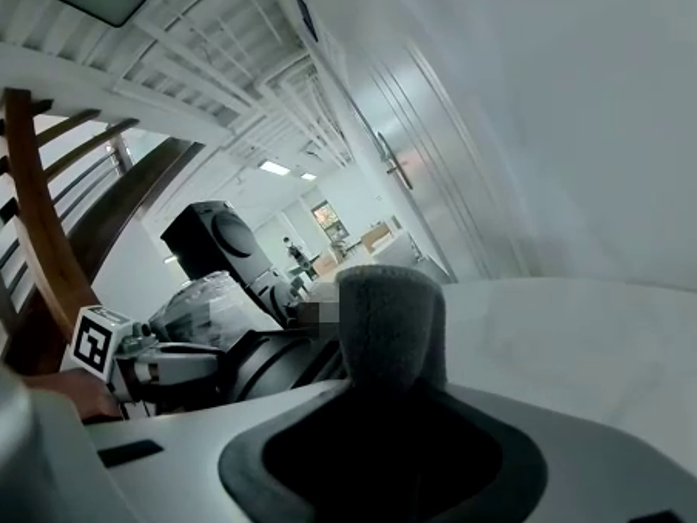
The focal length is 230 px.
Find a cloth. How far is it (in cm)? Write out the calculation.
Position in the image: (390, 309)
Edges: (389, 265), (396, 391)
Size in the image = sqrt((396 - 389)**2 + (391 - 265)**2) = 126 px
Real size ~ 5.2 cm
Depth = focal length * real size / size in the image = 230 * 5.2 / 126 = 9.5 cm
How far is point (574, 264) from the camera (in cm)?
28.3
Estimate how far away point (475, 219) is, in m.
0.60
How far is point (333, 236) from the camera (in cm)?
457.6
